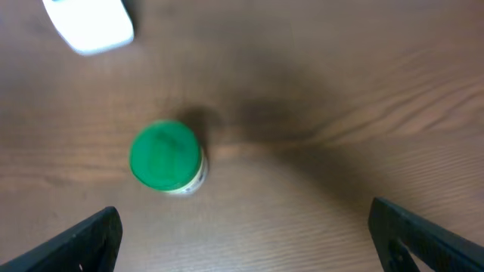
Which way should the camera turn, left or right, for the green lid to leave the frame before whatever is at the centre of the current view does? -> Right
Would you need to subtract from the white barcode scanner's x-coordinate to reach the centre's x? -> No
